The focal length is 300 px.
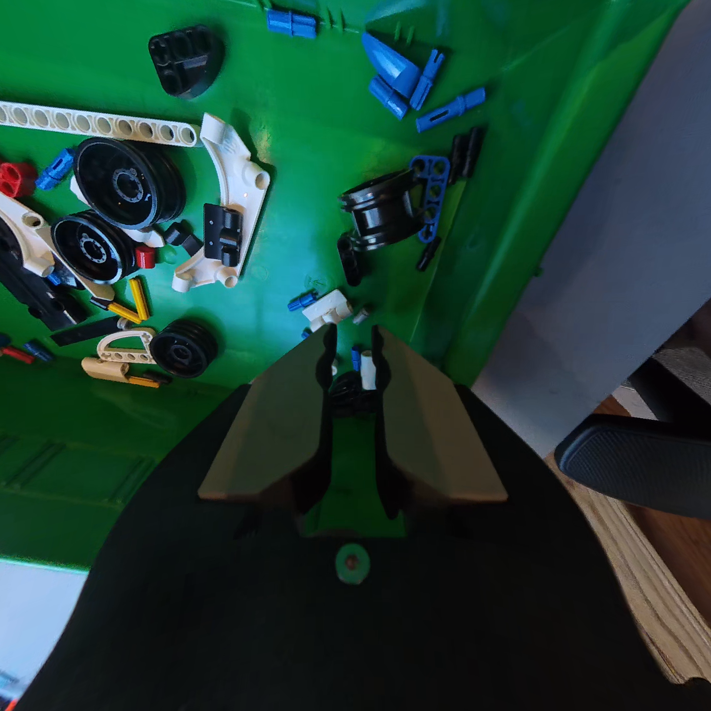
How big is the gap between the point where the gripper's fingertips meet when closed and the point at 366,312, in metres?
0.009

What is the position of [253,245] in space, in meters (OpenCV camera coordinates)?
(-0.049, -0.053, 0.144)

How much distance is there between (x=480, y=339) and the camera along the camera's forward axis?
0.361 ft

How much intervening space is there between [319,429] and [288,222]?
101 millimetres

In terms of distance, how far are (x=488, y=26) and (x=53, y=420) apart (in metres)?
0.26

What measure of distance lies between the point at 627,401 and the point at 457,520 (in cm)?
71.3

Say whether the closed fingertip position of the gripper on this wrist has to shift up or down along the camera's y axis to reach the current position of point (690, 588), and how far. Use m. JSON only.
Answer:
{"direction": "down", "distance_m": 0.325}

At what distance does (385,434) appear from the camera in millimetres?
78

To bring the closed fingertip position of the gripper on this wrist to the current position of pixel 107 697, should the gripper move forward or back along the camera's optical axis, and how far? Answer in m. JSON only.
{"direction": "back", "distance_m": 0.115}

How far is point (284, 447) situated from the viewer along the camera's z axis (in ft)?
0.24

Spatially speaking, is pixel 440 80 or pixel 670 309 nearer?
pixel 440 80

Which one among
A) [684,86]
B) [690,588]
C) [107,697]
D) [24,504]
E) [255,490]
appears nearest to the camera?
[107,697]

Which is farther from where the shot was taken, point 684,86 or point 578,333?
point 578,333

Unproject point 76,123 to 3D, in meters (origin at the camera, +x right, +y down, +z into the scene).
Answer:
(-0.106, -0.088, 0.113)

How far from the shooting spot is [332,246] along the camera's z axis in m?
0.14

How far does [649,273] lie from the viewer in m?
0.14

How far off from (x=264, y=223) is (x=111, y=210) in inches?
2.34

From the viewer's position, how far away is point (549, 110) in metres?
0.08

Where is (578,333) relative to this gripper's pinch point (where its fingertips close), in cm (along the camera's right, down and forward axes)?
(12.1, 0.3, 1.0)

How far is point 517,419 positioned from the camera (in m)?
0.20

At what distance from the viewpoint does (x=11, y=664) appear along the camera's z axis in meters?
0.52

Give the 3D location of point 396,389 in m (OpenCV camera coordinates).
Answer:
(0.013, 0.011, 0.093)

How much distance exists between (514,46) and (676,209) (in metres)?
0.10

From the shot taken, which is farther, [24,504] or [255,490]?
[24,504]

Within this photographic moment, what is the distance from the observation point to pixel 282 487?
0.216 ft

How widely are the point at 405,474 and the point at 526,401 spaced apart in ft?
0.52

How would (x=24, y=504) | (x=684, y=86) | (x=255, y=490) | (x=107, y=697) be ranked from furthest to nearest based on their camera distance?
(x=24, y=504)
(x=684, y=86)
(x=255, y=490)
(x=107, y=697)
